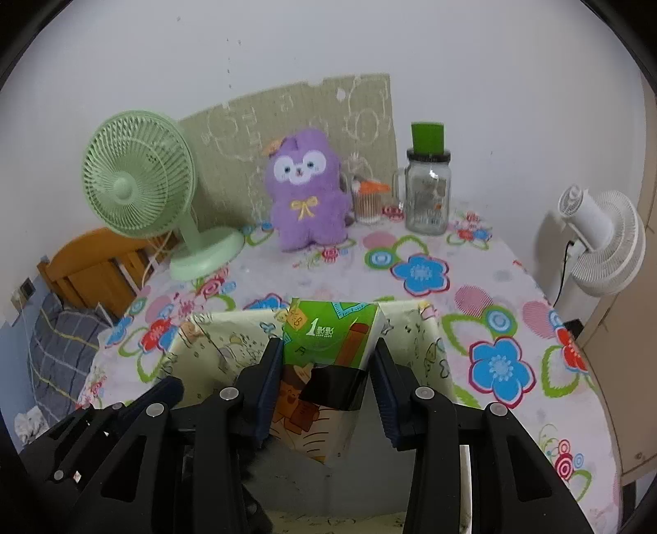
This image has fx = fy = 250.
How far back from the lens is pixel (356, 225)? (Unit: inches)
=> 18.1 inches.
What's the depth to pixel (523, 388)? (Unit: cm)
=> 17.6 centimeters.
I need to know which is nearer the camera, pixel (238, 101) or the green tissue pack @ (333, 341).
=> The green tissue pack @ (333, 341).
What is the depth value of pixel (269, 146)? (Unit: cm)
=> 44.3 centimeters.
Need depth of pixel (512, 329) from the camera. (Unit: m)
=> 0.231 meters.
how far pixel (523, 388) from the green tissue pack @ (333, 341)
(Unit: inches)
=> 8.6 inches.
